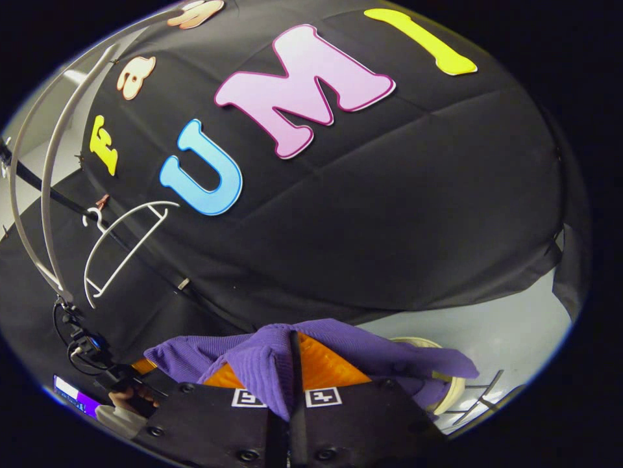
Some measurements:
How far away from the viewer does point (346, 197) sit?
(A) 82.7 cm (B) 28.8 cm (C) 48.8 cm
C
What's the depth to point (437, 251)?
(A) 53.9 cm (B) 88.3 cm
A
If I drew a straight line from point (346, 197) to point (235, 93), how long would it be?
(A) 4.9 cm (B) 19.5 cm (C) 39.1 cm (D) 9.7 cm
C
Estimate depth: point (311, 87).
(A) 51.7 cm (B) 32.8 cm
B
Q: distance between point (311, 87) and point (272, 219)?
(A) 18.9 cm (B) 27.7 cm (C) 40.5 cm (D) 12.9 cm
C
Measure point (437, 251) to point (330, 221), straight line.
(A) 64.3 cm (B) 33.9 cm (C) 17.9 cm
B
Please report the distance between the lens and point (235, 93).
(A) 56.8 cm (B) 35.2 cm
B
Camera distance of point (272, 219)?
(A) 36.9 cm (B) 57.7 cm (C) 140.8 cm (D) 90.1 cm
B
